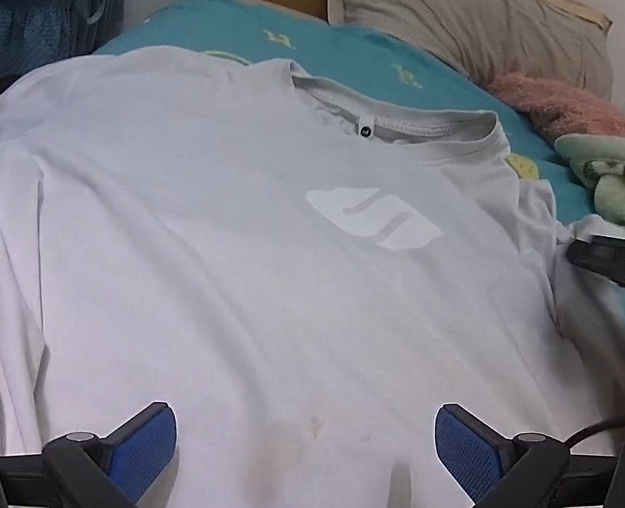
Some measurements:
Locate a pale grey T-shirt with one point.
(233, 251)

